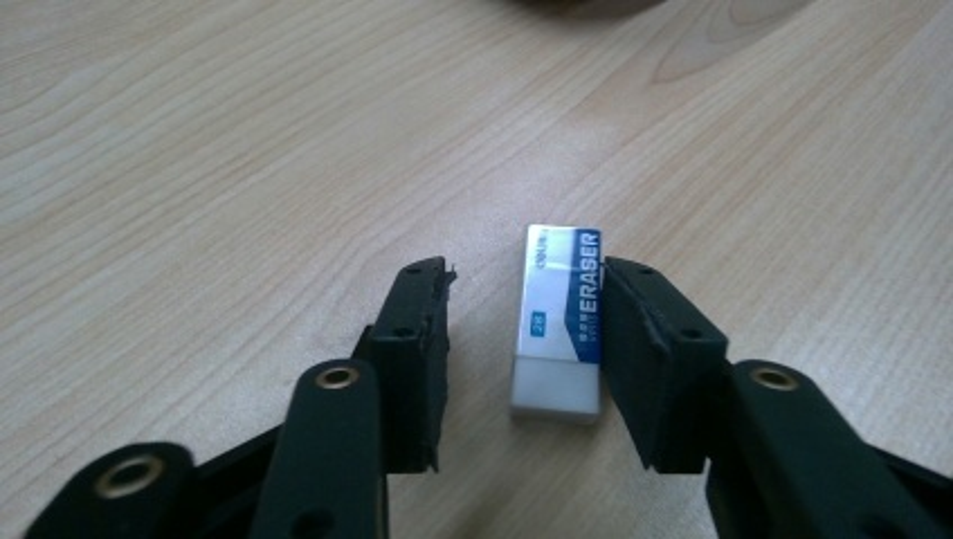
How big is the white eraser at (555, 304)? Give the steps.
Real size ≈ 3.8 cm
Opposite edges: (555, 227), (555, 416)
Apparent size = 416 - 227 = 189 px
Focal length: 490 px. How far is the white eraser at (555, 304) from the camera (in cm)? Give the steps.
Depth = focal length · real size / apparent size = 490 · 3.8 / 189 = 9.9 cm
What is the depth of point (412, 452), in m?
0.074
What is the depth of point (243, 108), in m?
0.149
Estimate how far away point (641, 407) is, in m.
0.077
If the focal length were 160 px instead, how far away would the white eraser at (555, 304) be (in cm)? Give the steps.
Depth = focal length · real size / apparent size = 160 · 3.8 / 189 = 3.2 cm
